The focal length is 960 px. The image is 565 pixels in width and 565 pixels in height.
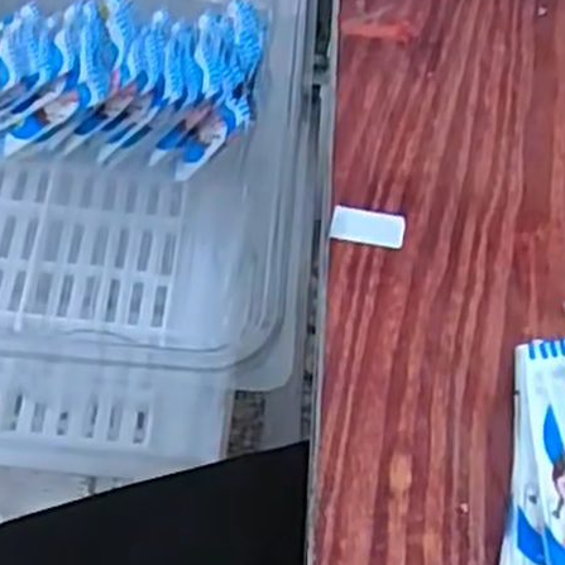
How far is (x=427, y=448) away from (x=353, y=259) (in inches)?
3.64

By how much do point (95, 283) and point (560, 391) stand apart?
38.3 cm

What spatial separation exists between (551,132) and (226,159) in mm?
258

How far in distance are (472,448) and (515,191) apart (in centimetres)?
13.2

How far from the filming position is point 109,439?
59.1 cm

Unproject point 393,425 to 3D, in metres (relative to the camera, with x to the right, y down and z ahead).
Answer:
(0.044, 0.057, 0.381)

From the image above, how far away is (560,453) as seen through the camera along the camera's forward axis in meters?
0.360

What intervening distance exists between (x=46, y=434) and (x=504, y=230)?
0.315m

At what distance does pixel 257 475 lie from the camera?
1.863 feet

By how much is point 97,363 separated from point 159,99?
0.184 m

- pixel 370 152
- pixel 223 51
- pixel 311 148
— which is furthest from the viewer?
pixel 223 51

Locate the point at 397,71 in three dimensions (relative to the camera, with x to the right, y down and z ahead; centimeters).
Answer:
(5.7, -10.3, 48.5)

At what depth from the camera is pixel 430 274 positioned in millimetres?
423

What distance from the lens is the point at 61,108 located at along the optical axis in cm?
67.5

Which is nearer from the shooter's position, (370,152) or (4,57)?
(370,152)

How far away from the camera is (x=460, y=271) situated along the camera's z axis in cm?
42.5

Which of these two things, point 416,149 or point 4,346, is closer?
point 416,149

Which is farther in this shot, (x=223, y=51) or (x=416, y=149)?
(x=223, y=51)

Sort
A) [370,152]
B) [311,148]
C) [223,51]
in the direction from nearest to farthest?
[370,152] < [311,148] < [223,51]

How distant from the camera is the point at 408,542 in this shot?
359mm

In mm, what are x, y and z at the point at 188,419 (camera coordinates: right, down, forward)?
(-59, 86, 593)

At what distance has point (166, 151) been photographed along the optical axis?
0.694 m

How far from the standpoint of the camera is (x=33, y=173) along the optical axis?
72.5 centimetres
